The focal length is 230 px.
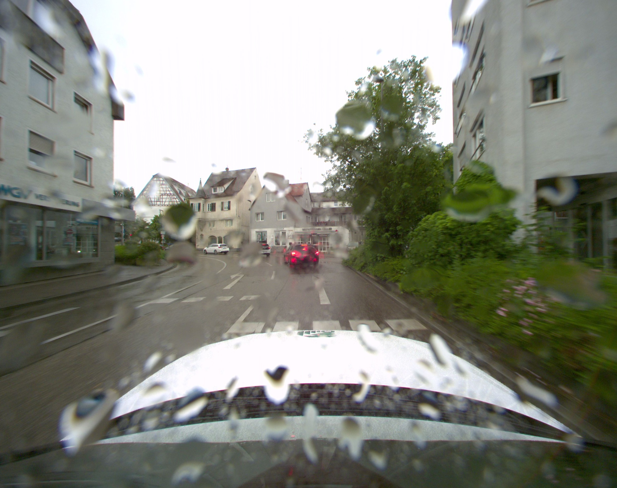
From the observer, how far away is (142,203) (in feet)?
198

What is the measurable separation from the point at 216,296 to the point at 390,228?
6178mm

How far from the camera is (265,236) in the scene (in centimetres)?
3613

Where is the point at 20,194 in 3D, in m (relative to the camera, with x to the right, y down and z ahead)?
(-10.40, -1.68, 8.22)

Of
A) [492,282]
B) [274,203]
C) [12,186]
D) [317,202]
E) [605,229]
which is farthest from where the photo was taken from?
[317,202]

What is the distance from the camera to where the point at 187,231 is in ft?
160

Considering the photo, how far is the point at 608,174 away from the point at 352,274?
7993mm

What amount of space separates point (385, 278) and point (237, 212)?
33.9 meters

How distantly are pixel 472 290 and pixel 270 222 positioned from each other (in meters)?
33.7

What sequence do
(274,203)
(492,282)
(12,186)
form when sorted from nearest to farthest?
(492,282) → (12,186) → (274,203)

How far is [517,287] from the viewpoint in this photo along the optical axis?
2.96 meters

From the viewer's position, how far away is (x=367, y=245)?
9.53 meters

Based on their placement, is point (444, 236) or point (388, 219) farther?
point (388, 219)

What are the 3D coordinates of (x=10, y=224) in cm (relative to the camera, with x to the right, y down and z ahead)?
(-1071, -64, 817)

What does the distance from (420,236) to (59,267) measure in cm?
1465

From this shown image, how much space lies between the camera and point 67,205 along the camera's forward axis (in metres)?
9.96

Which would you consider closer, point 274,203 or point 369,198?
point 369,198

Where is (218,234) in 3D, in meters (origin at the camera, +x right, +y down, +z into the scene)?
(-16.23, -1.39, 39.64)

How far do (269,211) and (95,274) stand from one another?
25194mm

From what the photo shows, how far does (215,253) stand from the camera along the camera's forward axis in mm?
32149

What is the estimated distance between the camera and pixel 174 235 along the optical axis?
4773cm

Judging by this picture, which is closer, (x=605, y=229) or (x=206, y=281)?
(x=605, y=229)

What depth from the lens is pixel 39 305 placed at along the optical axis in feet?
21.9
